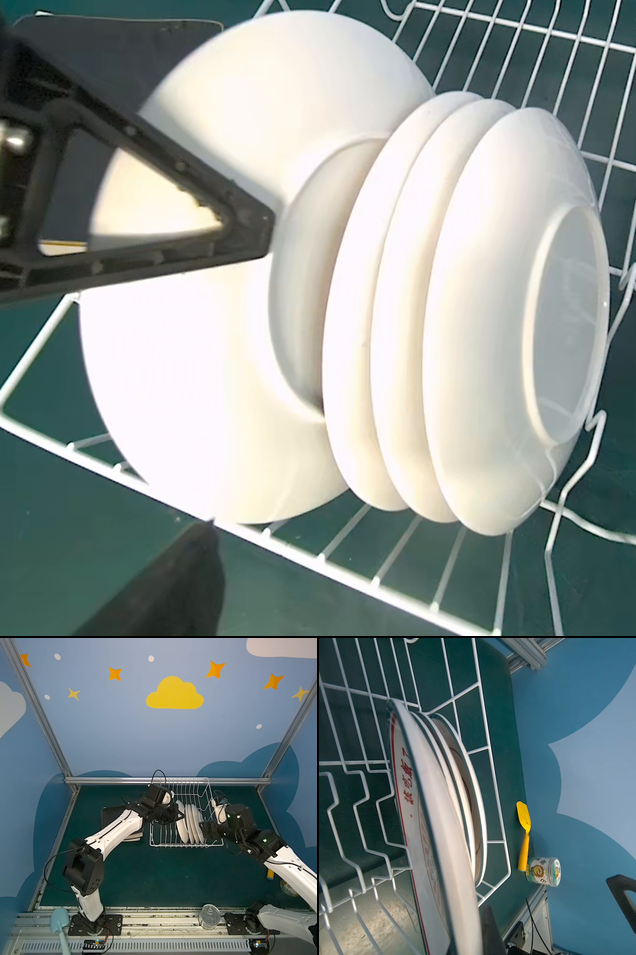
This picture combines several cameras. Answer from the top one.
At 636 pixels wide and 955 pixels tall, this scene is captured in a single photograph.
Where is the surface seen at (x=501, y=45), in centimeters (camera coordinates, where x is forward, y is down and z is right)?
(42.9, -22.4, 15.9)

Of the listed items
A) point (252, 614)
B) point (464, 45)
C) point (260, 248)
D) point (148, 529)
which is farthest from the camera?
point (464, 45)

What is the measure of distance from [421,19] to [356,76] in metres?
0.316

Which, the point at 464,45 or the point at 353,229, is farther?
the point at 464,45

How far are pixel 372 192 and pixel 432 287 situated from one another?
0.135 ft

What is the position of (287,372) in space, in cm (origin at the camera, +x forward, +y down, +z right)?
(20.4, 1.6, -0.9)

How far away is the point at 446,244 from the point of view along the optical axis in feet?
0.646

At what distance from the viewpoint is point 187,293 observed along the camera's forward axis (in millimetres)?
192

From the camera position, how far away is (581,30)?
405 mm

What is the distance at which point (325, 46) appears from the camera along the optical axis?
0.672 ft

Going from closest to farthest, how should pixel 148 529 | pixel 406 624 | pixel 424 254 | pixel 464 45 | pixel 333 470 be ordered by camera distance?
pixel 424 254
pixel 333 470
pixel 406 624
pixel 148 529
pixel 464 45

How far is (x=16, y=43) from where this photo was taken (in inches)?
5.46

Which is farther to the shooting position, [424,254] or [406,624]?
[406,624]

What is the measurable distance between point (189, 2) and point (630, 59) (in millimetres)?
433

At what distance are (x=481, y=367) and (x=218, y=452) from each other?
99 millimetres

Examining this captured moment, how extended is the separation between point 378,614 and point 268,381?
0.655 feet

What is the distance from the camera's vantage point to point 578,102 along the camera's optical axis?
392 millimetres

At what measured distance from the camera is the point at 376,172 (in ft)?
0.678

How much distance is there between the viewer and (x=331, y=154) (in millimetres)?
201

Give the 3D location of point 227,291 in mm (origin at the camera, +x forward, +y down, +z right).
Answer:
(192, -10, -27)

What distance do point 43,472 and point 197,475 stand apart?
0.254 metres

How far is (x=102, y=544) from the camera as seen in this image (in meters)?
0.403
